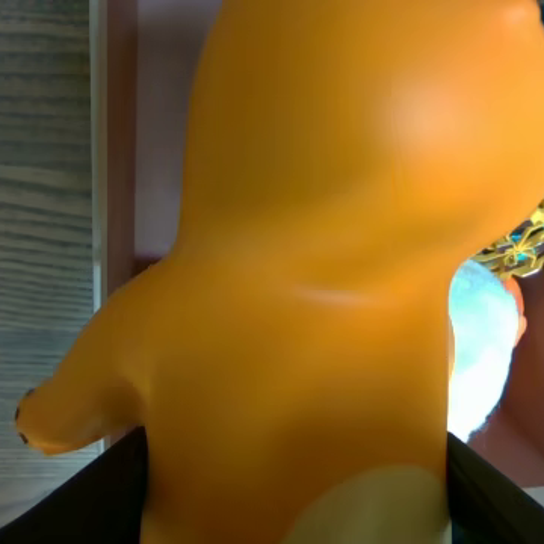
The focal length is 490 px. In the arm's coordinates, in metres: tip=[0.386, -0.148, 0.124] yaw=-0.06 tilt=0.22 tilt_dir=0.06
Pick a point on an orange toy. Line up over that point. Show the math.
Orange toy: at (266, 349)
Going straight down, the gripper lands at: (229, 226)
Gap right in the image ≈ -0.007 m (measured parallel to the ground, though from here the point appears right of the landing spot)
Gap up in the image ≈ 0.029 m (measured parallel to the ground, though from here the point appears below the landing spot)
Image right, in the arm's axes = (cos(yaw), sin(yaw)) = (cos(-0.06), sin(-0.06)) = (0.998, -0.060)
Image up, in the arm's axes = (-sin(yaw), cos(yaw)) = (0.060, 0.998)
Move = gap right × image right + gap up × image up = -0.007 × (0.998, -0.060) + 0.029 × (0.060, 0.998) = (-0.005, 0.029) m
Target = tip + move = (0.386, -0.148) + (-0.005, 0.029) = (0.381, -0.119) m
Length of the move = √((-0.005)² + 0.029²) = 0.029 m
Lined up already (within 0.02 m)? 0.029 ≥ 0.02, so no
